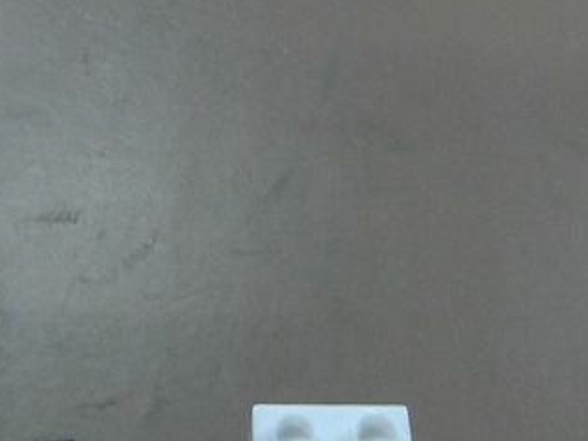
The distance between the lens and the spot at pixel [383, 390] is 20.3 cm.
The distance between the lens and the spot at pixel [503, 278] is 22.2 cm.
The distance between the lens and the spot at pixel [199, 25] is 26.1 cm.
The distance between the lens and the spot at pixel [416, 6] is 27.4 cm.
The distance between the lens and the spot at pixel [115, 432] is 19.2 cm.
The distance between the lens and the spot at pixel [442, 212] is 23.2 cm.
